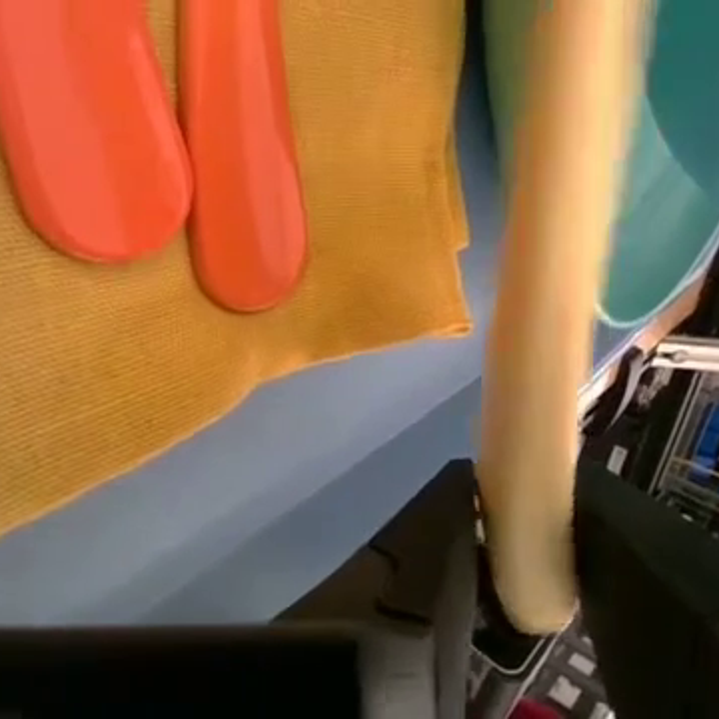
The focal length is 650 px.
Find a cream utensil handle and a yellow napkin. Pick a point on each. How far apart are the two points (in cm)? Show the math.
Cream utensil handle: pixel (576, 116), depth ≈ 8.5 cm
Yellow napkin: pixel (20, 366), depth ≈ 7.5 cm
Gap across the image ≈ 7.4 cm
Depth gap = 8.5 − 7.5 = 1.0 cm
Total distance = √(gap across the image² + depth gap²) = √(7.4² + 1.0²) = 7.5 cm
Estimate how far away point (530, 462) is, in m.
0.09
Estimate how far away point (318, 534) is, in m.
0.15
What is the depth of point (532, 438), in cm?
8.9
